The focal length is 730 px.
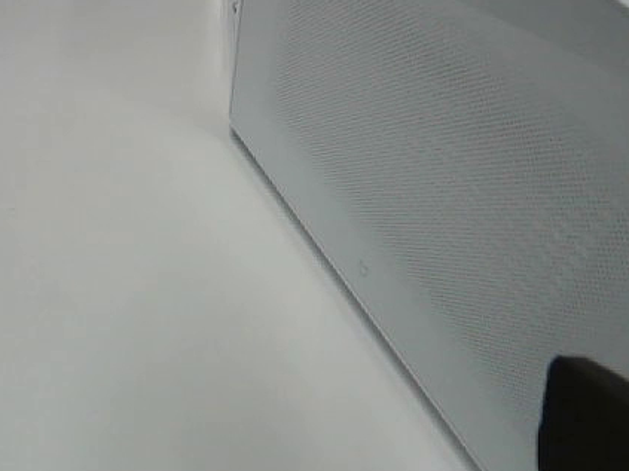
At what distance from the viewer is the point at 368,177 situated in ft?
1.261

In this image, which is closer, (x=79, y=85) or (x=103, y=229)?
(x=103, y=229)

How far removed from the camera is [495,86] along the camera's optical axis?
0.940ft

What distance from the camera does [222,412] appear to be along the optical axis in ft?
1.259

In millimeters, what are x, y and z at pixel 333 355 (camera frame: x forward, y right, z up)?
(416, 11, -68)

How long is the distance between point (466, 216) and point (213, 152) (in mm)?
238

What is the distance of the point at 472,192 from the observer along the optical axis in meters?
0.316

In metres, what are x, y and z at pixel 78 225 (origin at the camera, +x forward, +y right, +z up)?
(0.452, -0.149, 0.007)

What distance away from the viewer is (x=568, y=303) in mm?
289

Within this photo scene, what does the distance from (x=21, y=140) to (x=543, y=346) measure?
366 millimetres

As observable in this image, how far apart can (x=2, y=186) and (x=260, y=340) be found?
0.663ft

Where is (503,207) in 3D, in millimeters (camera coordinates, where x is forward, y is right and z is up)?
(303, 75, 11)

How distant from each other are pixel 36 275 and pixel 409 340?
0.219 meters

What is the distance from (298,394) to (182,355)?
6.7 cm

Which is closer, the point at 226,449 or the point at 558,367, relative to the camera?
the point at 558,367

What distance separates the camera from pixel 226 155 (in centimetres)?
51.3

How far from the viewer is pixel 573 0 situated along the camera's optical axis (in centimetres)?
24.4

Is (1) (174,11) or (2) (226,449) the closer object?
(2) (226,449)

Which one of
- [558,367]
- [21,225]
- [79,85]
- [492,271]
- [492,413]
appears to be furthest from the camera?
[79,85]

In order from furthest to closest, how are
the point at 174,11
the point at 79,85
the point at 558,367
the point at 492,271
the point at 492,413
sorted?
the point at 174,11 > the point at 79,85 > the point at 492,413 > the point at 492,271 > the point at 558,367

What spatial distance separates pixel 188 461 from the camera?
0.363m

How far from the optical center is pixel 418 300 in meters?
0.380

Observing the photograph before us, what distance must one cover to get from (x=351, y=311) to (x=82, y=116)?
244 mm
